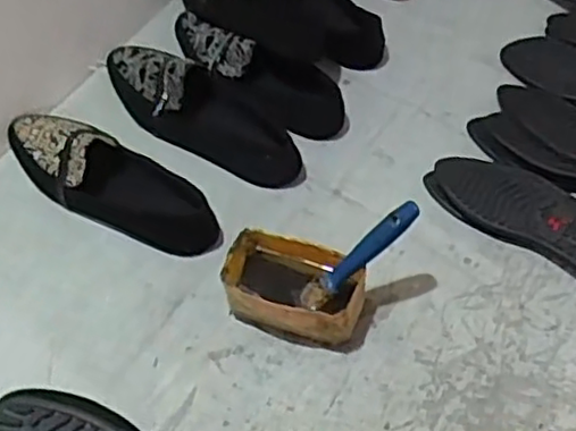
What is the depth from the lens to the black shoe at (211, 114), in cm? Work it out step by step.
Opposite edges: (106, 66), (302, 164)
True size parallel to the image plane ≈ 23.5 cm
Size in pixels = √((302 − 106)² + (164 − 66)²) = 219 px
Focal length ≈ 730 px
Depth = focal length × true size / size in pixels = 730 × 23.5 / 219 = 78.3 cm
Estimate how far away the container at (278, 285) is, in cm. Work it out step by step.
Opposite edges: (222, 265), (363, 312)
True size parallel to the image plane ≈ 13.9 cm
Size in pixels = √((363 − 222)² + (312 − 265)²) = 149 px
Depth = focal length × true size / size in pixels = 730 × 13.9 / 149 = 68.1 cm
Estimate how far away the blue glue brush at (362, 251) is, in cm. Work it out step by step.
Opposite edges: (303, 308), (416, 203)
True size parallel to the image plane ≈ 13.6 cm
Size in pixels = √((416 − 303)² + (308 − 203)²) = 154 px
Depth = focal length × true size / size in pixels = 730 × 13.6 / 154 = 64.5 cm
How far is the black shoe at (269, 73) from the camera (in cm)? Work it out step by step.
Opposite edges: (180, 47), (347, 119)
True size parallel to the image plane ≈ 20.4 cm
Size in pixels = √((347 − 180)² + (119 − 47)²) = 182 px
Depth = focal length × true size / size in pixels = 730 × 20.4 / 182 = 81.8 cm
